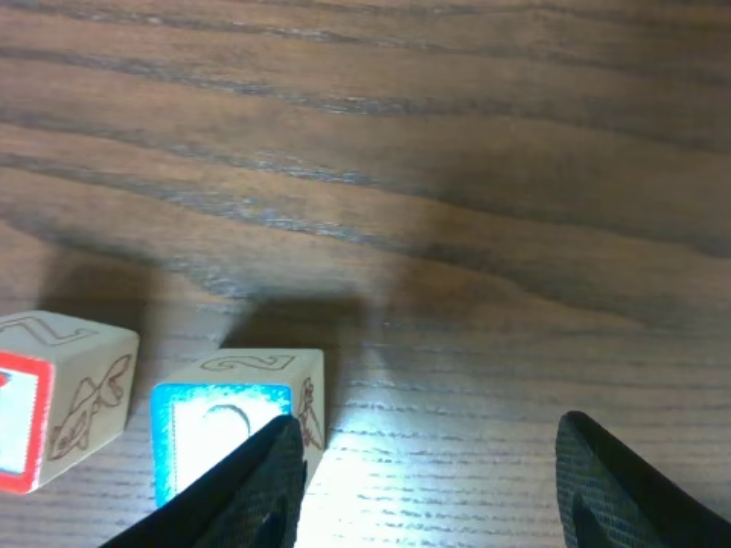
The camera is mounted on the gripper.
**Question:** Is the separation between the block @ (37, 366) and the tool tip below 200 mm? Answer yes or no.
**Answer:** Yes

